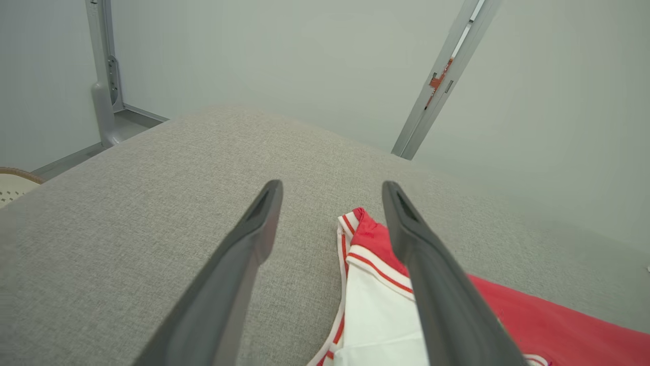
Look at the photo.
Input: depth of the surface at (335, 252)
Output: About 238 mm.
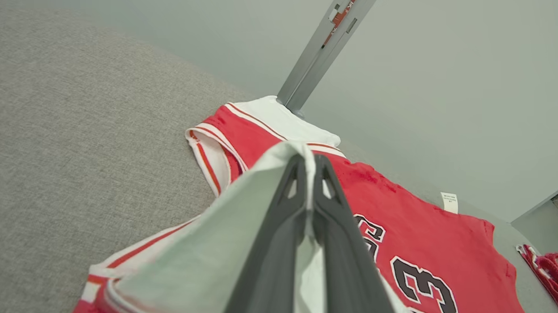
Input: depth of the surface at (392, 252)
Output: About 263 mm.
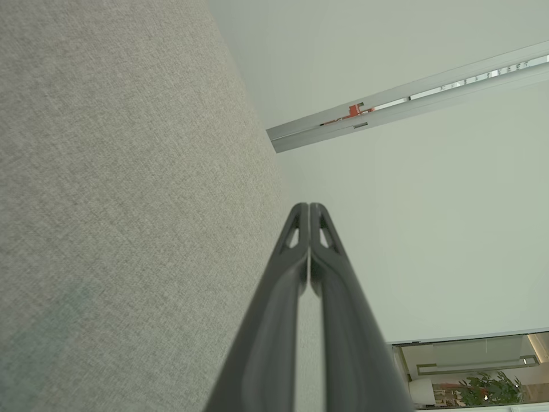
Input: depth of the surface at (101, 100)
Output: About 172 mm.
